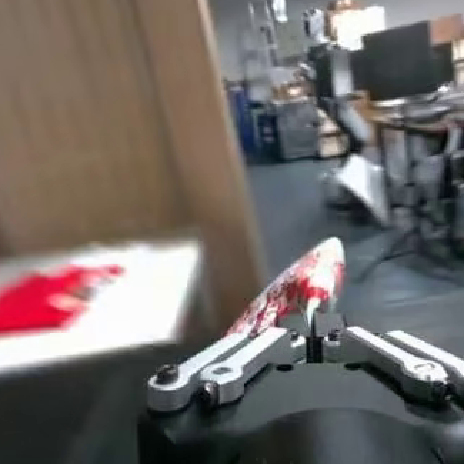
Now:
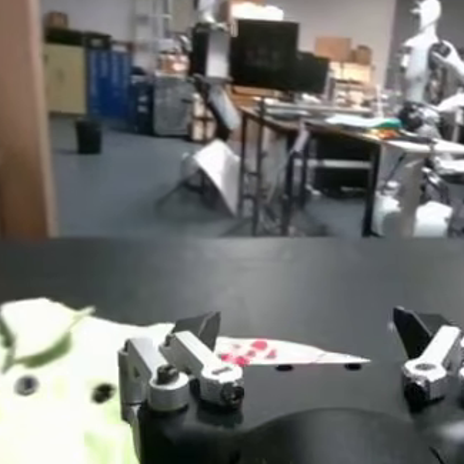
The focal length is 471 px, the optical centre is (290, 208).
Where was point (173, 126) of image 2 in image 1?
[300, 149]
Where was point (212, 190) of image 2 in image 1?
[359, 206]
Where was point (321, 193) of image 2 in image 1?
out of view
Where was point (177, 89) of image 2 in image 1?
[298, 112]
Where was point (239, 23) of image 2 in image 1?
[362, 38]
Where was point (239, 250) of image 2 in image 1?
out of view
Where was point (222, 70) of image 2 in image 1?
[346, 86]
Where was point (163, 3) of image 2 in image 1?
[267, 35]
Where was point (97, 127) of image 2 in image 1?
hidden
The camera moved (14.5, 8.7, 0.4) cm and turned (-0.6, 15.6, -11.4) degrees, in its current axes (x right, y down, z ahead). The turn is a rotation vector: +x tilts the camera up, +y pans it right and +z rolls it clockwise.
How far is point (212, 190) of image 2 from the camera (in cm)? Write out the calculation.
In image 1: (359, 206)
Lens distortion: small
Without the rotation = (359, 206) rotated by (0.6, -15.6, 11.4) degrees = (230, 202)
Disparity in x = 230 - 212 = 18 px
Pixels from centre = 230 - 290 = -60 px
Depth = (focal length · move right - pixels from centre · move ahead) / disparity = (471 · 14.5 - (-60) · 0.4) / 18 = (6829.5 - (-24)) / 18 = 6853.5 / 18 = 380.8 cm
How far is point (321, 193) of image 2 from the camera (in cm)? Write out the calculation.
In image 1: out of view, so can't triangulate
Depth ≈ 419.4 cm
